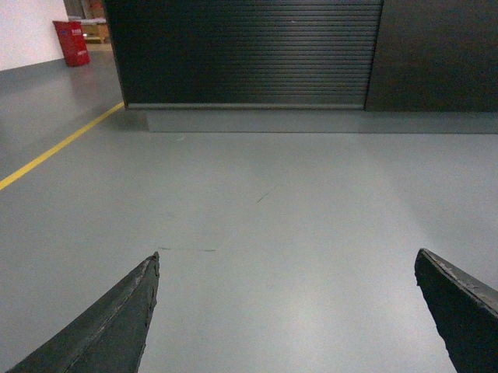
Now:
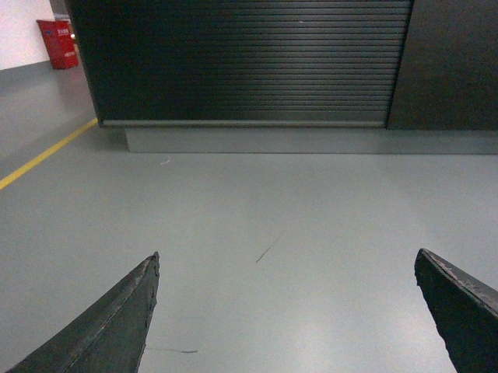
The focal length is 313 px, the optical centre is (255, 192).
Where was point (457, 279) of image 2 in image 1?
on the gripper
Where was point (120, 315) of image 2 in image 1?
on the gripper
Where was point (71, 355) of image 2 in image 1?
on the gripper
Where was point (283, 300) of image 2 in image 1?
[281, 249]
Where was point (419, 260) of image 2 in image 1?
on the gripper
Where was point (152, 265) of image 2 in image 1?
on the gripper
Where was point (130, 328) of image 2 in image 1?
on the gripper
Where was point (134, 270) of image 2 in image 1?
on the gripper
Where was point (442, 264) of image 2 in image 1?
on the gripper
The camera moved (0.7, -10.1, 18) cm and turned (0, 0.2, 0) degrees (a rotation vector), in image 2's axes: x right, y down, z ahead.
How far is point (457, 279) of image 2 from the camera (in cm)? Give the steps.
Same point in image 1: it moves with the camera, so can't triangulate
Estimated depth ≈ 8.1 cm
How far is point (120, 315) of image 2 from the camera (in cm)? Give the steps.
Same point in image 1: it moves with the camera, so can't triangulate
Estimated depth ≈ 7.7 cm
